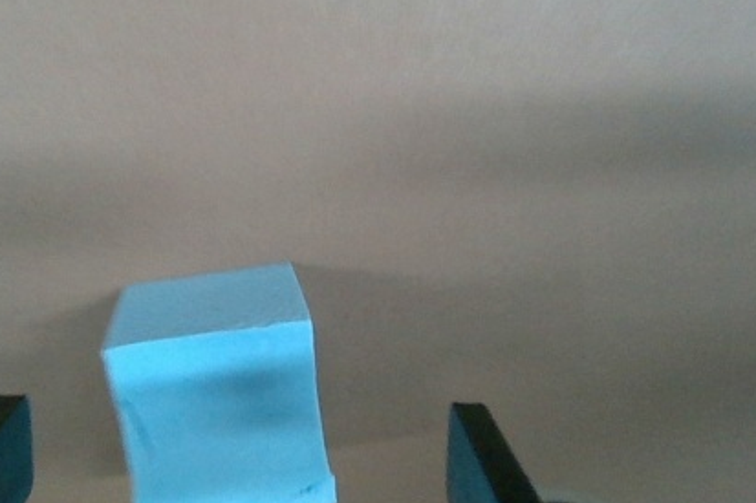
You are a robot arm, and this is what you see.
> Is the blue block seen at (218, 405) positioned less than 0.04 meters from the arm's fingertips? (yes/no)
Yes
